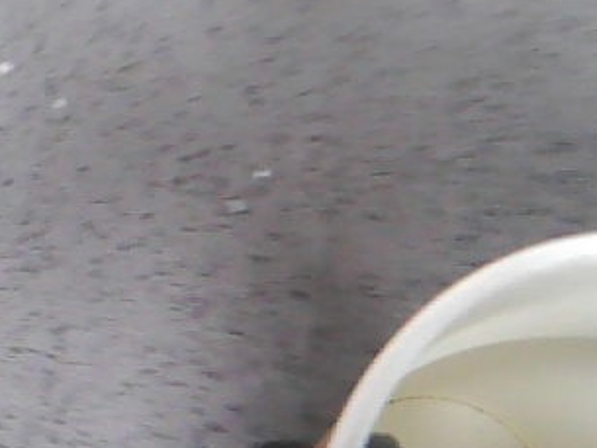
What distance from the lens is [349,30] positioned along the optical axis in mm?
257

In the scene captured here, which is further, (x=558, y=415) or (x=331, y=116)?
(x=331, y=116)

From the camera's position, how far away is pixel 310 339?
240 millimetres

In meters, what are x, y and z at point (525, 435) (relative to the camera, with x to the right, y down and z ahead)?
(0.046, 0.043, 0.195)

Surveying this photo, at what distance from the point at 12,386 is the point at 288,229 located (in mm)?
77

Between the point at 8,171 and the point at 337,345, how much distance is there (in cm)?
9.3

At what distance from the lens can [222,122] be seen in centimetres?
25.1

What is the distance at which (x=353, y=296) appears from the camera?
0.796ft

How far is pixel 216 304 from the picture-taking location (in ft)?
0.791

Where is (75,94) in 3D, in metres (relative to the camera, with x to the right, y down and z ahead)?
(-0.057, -0.033, 0.249)

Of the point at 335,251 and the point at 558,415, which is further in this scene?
the point at 335,251

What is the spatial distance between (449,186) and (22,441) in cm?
12.3

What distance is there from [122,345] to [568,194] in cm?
11.9

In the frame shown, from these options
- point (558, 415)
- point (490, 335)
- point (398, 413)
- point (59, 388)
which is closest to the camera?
point (490, 335)

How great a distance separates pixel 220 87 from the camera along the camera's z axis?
0.830 ft

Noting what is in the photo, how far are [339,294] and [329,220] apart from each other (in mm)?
19

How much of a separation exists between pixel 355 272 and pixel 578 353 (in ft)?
0.298

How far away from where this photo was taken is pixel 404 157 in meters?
0.250

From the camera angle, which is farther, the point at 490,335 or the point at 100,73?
the point at 100,73

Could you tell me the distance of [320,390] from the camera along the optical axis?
0.236 m

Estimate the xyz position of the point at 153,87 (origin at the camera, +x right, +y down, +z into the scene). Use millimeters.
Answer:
(-37, -35, 251)

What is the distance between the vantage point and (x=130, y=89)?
0.251m

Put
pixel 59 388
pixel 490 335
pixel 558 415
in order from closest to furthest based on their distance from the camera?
pixel 490 335 → pixel 558 415 → pixel 59 388
